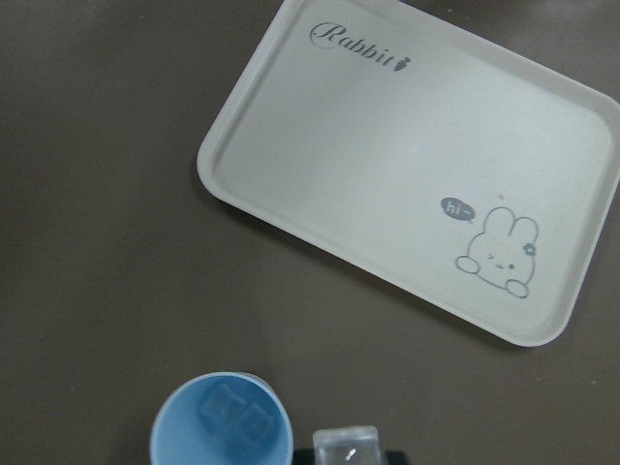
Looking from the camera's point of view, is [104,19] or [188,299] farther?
[104,19]

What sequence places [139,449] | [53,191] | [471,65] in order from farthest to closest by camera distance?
1. [471,65]
2. [53,191]
3. [139,449]

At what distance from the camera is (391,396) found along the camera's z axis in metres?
0.330

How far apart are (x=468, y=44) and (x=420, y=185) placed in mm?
134

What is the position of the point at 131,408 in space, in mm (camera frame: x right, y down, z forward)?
(-130, 128, 324)

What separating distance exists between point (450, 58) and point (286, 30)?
142 millimetres

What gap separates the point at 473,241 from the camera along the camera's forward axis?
13.86 inches

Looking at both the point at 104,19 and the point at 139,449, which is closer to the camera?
the point at 139,449

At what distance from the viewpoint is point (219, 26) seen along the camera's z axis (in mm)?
383

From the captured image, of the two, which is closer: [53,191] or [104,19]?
[53,191]

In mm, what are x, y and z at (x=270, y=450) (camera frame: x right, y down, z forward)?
(-27, 147, 300)

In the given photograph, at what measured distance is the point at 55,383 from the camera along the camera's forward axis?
1.069 feet

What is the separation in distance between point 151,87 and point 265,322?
0.214 m

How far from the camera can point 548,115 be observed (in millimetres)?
373

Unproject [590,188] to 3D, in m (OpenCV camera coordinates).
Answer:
(0.226, -0.035, 0.362)

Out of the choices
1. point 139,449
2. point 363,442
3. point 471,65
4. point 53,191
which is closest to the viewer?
point 363,442

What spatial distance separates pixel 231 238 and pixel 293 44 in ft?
0.572

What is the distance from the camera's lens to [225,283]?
343mm

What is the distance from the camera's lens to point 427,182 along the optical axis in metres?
0.360

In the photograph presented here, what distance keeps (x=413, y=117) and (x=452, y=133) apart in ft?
0.115

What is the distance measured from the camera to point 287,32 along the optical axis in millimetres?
382

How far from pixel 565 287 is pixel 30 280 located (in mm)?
409

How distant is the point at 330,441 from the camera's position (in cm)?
16.7
